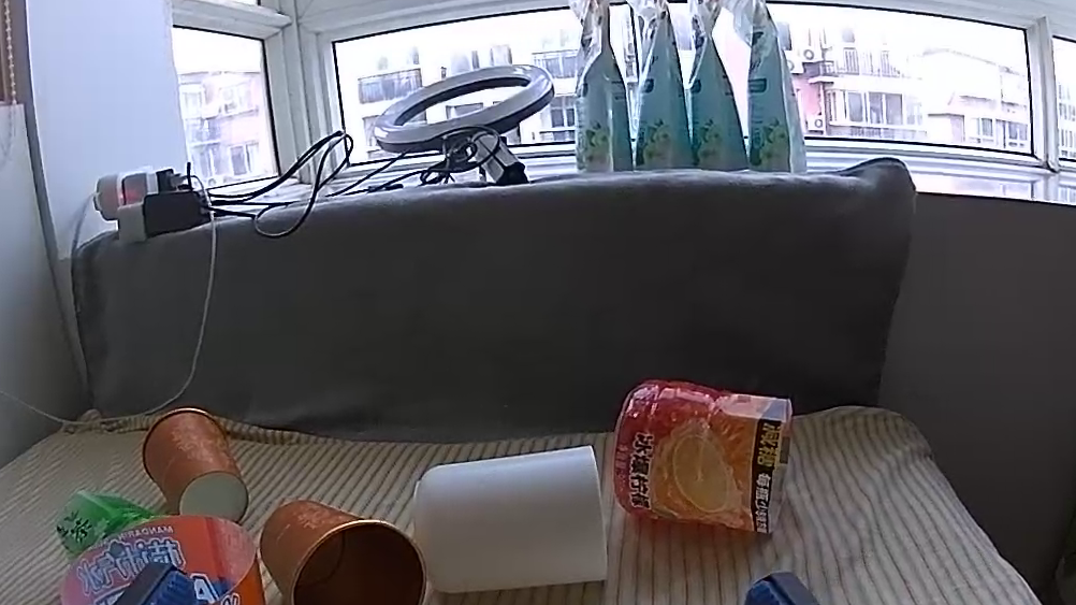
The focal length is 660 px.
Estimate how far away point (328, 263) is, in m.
0.557
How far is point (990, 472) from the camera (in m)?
0.476
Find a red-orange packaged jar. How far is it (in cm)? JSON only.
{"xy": [696, 450], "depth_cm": 33.4}
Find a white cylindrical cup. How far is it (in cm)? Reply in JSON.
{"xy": [493, 523], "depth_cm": 31.5}
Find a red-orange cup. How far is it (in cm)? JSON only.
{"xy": [189, 460], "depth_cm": 41.8}
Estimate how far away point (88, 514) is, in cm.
35.4
